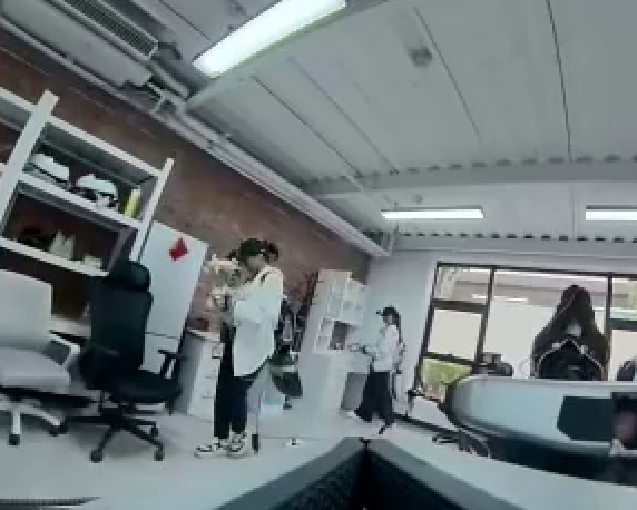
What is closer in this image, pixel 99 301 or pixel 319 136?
pixel 99 301

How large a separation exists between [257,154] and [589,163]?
361.9 cm

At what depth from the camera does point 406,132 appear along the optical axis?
2.934m

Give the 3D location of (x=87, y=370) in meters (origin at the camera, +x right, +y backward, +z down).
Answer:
(-1.364, -1.741, 0.652)

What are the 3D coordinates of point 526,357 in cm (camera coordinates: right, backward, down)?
(294.3, -409.3, 145.4)

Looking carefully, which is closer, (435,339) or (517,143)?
(517,143)

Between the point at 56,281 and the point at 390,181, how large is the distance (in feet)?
11.024

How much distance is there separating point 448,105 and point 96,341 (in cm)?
300.0

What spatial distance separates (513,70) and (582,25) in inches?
21.66

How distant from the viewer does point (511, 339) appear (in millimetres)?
4329

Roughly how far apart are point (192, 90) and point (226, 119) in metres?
0.562

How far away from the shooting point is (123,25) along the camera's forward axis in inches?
81.79

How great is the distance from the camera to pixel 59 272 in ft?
8.113

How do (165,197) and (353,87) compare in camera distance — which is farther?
(165,197)

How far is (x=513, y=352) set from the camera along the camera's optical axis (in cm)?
424.4

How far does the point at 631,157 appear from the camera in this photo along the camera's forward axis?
6.727 ft

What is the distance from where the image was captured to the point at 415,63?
2.135m

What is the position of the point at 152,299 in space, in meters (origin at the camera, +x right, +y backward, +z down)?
(-1.250, -2.426, 0.321)

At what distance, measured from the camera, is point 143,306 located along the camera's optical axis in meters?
2.330

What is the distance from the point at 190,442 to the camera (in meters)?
2.238

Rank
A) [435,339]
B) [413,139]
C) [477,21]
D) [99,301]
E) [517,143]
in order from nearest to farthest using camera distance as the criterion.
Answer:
1. [477,21]
2. [99,301]
3. [517,143]
4. [413,139]
5. [435,339]

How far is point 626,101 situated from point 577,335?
170.4 cm

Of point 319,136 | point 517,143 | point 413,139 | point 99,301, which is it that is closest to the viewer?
point 99,301
